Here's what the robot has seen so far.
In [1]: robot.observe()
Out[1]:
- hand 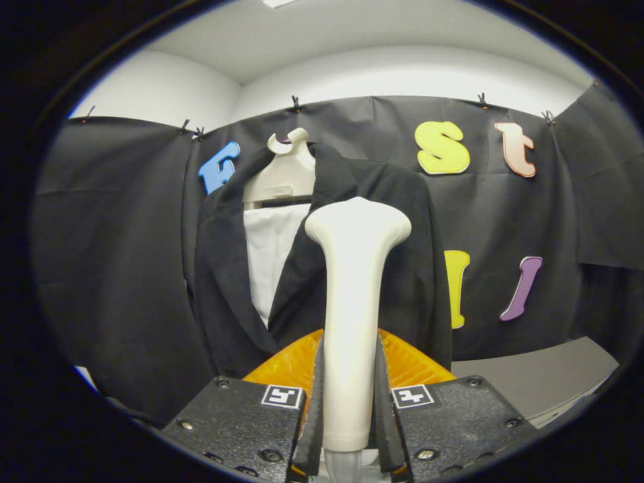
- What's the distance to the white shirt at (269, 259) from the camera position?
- About 27.5 cm.
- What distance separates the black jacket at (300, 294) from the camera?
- About 24.0 cm.
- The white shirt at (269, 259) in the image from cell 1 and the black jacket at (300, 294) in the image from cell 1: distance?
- About 7.1 cm.
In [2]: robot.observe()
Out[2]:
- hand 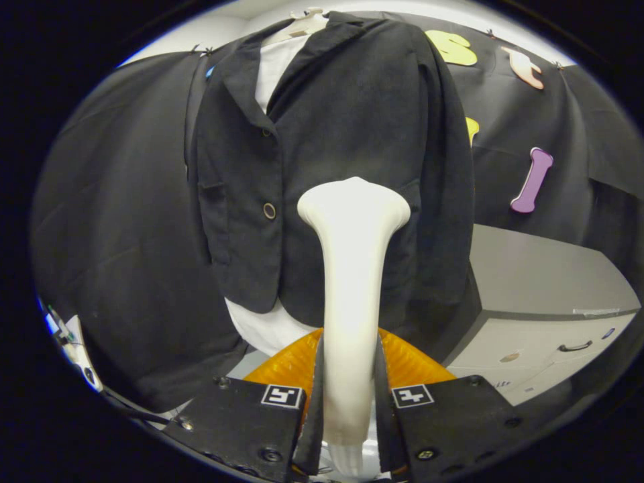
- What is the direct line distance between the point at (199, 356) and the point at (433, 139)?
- About 157.3 cm.
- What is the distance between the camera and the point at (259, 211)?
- About 27.4 cm.
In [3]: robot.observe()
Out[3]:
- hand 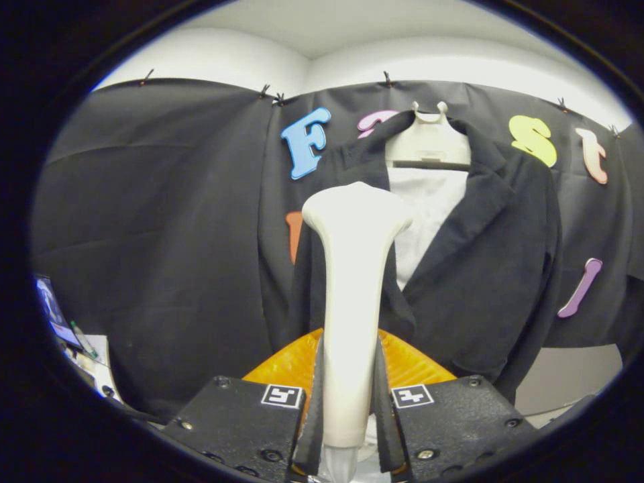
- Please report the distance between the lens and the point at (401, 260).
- About 26.8 cm.
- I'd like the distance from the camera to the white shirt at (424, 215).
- About 25.3 cm.
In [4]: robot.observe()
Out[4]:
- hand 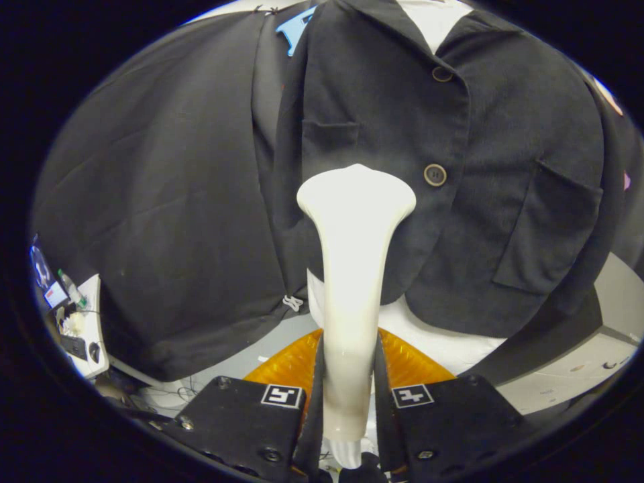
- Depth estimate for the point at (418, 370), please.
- About 7.9 cm.
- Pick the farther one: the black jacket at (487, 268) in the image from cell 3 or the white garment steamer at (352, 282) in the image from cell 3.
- The black jacket.
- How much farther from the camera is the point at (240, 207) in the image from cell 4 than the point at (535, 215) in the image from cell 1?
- 41.8 cm.
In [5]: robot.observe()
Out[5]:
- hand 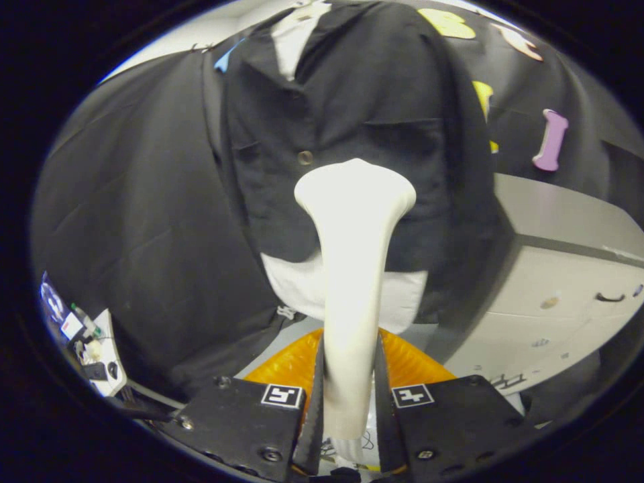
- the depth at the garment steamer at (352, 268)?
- About 13.2 cm.
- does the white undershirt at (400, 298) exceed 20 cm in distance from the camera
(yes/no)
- Yes.
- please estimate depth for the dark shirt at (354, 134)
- About 23.8 cm.
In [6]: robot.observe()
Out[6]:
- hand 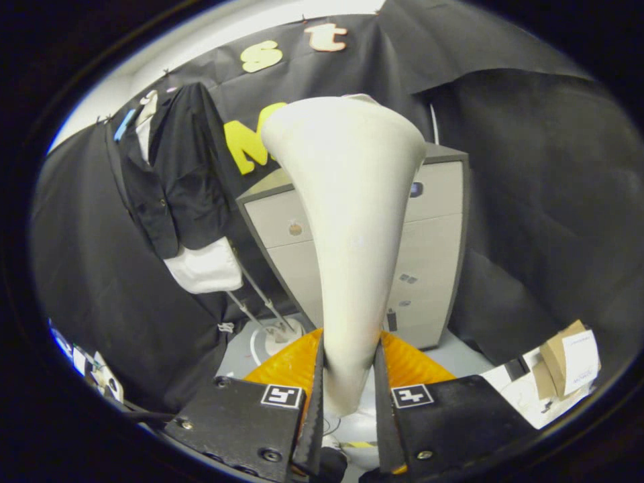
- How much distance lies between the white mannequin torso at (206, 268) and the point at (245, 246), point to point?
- About 15.1 cm.
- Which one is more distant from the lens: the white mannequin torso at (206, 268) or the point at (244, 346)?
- The point at (244, 346).
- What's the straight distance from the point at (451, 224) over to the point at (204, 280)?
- About 74.3 cm.
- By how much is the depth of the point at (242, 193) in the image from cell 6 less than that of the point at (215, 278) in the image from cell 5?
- 46.3 cm.
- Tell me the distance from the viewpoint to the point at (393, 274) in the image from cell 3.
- About 24.9 cm.
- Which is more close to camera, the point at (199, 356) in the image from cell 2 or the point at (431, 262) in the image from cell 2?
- The point at (431, 262) in the image from cell 2.
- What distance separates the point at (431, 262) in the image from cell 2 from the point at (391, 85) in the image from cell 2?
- About 26.0 cm.
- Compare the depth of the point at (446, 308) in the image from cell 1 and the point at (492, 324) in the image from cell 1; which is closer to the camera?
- The point at (446, 308) in the image from cell 1.
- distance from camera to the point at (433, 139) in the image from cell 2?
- About 20.4 cm.
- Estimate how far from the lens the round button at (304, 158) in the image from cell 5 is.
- About 28.5 cm.
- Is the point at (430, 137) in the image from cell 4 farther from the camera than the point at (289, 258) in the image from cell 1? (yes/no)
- No.
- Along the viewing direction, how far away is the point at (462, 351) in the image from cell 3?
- About 20.1 cm.
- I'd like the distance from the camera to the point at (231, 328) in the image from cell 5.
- About 118.9 cm.
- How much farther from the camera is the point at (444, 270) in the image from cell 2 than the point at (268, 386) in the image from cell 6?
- 16.9 cm.
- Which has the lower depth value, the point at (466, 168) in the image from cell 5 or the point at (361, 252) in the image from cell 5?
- The point at (361, 252) in the image from cell 5.
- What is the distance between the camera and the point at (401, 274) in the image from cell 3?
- About 26.5 cm.
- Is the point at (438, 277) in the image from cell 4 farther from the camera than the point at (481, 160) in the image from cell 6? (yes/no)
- No.
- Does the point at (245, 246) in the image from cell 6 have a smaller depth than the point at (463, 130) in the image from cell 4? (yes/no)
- No.
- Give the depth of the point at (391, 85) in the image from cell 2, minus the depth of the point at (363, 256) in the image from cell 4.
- 4.0 cm.
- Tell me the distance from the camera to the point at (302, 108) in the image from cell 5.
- About 24.9 cm.
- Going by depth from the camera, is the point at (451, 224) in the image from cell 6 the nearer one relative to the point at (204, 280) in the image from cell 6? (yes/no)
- Yes.
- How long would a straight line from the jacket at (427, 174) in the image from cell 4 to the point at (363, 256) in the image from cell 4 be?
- About 11.6 cm.
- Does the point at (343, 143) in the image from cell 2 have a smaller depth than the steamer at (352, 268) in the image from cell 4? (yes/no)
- No.
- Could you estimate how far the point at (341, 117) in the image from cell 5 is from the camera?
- About 23.5 cm.
